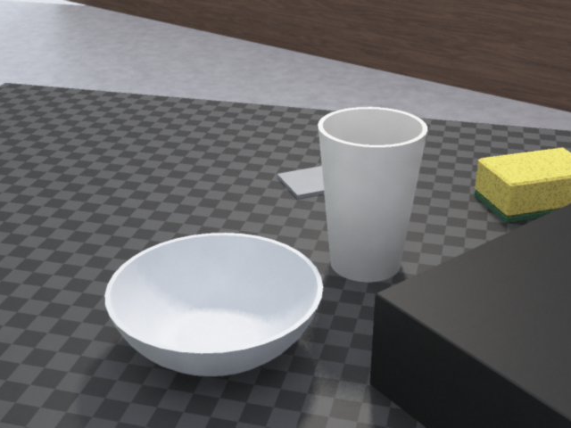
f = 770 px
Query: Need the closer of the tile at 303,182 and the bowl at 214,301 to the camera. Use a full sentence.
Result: From the camera's viewpoint, the closer of the tile at 303,182 and the bowl at 214,301 is the bowl.
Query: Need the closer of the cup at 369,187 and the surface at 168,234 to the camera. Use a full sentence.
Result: From the camera's viewpoint, the closer of the cup at 369,187 and the surface at 168,234 is the cup at 369,187.
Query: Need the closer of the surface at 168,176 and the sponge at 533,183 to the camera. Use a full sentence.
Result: From the camera's viewpoint, the closer of the surface at 168,176 and the sponge at 533,183 is the sponge at 533,183.
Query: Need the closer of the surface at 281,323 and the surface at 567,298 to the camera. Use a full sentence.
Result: From the camera's viewpoint, the closer of the surface at 281,323 and the surface at 567,298 is the surface at 567,298.
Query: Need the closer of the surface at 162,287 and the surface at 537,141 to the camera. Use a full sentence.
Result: From the camera's viewpoint, the closer of the surface at 162,287 and the surface at 537,141 is the surface at 162,287.
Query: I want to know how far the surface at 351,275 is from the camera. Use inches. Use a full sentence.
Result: The range from the camera to the surface at 351,275 is 22.3in.
